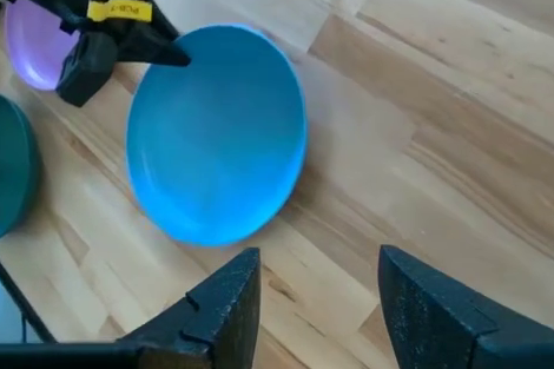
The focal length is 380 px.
> Teleop check — nudging the hand 60 cm forward, would it still be short of the blue plate @ [218, 127]? Return a boolean.
False
> The blue plate @ [218, 127]: left or right of the hand? Tell me briefly.
Hmm, left.
